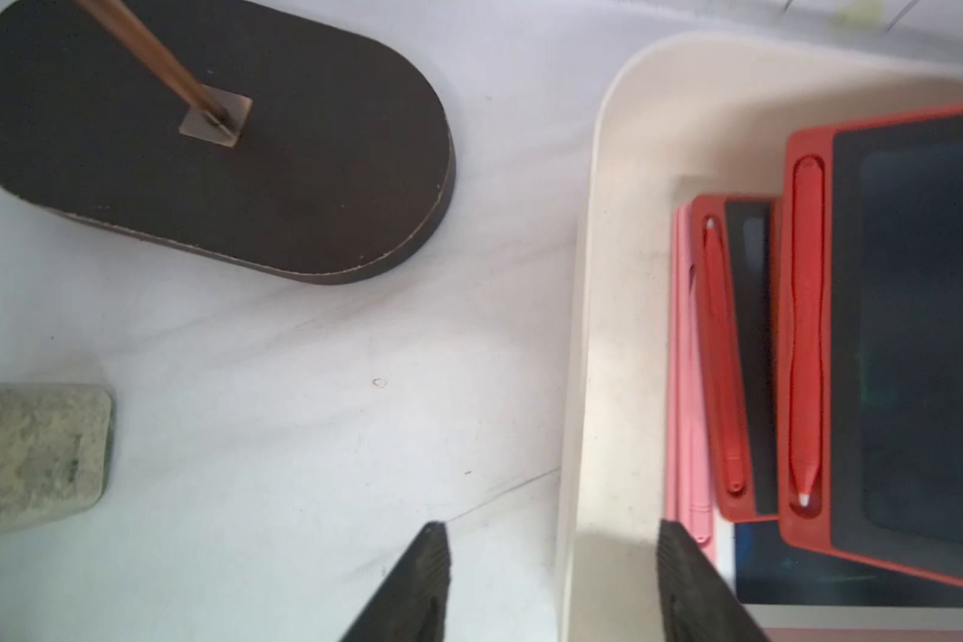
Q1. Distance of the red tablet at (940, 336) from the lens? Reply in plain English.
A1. Depth: 12.7 cm.

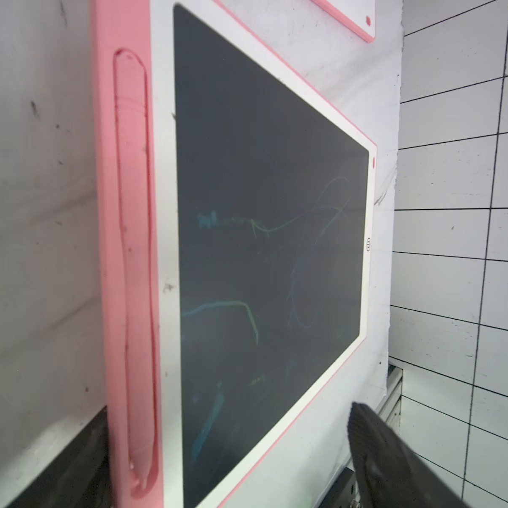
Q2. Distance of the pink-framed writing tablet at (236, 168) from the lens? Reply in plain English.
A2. Depth: 10.9 cm.

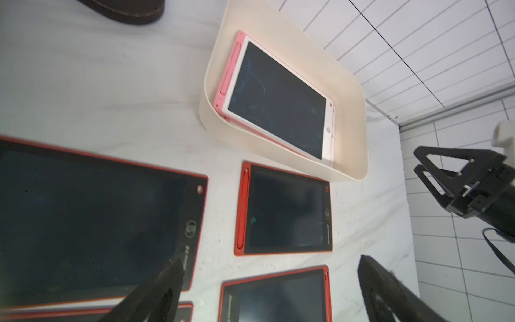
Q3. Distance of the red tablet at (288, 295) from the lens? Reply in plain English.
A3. Depth: 31.0 cm.

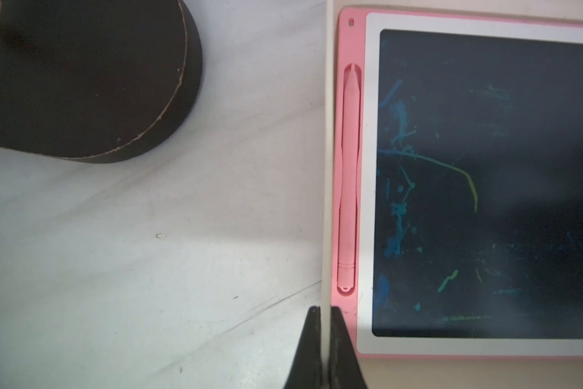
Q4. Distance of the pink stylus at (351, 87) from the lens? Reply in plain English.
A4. Depth: 12.2 cm.

